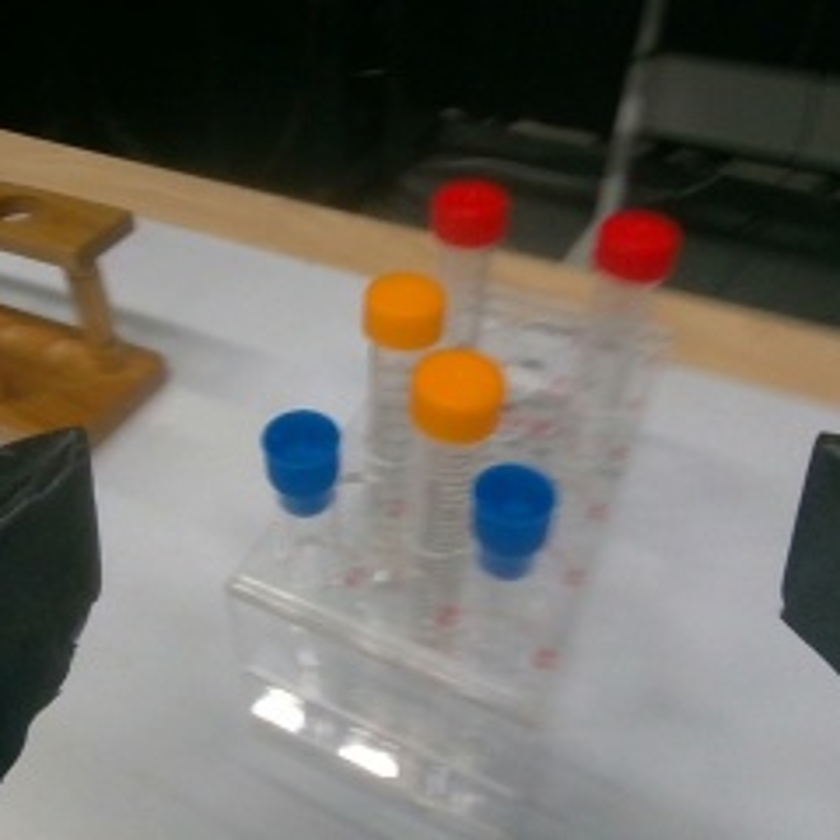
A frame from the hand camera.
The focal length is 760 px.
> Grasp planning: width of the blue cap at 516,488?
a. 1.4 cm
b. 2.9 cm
a. 1.4 cm
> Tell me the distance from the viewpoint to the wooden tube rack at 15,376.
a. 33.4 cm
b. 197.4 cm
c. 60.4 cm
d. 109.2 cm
a. 33.4 cm
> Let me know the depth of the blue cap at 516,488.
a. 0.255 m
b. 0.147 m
b. 0.147 m
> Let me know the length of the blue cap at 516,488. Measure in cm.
2.3 cm
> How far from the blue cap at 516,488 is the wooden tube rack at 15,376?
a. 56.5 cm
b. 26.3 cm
b. 26.3 cm
